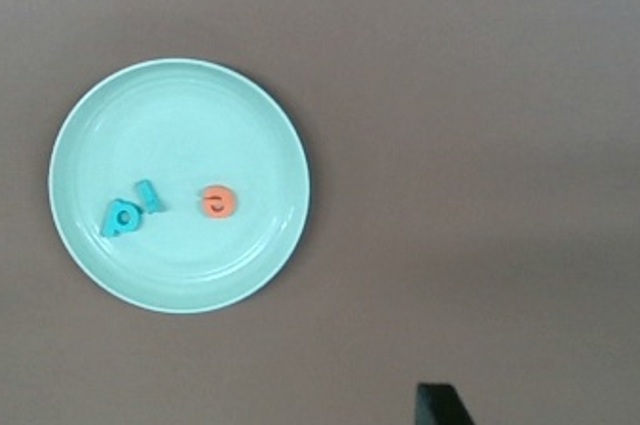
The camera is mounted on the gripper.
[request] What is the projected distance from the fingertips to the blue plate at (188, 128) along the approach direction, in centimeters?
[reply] 41.2
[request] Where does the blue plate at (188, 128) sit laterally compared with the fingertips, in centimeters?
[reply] left by 3.7
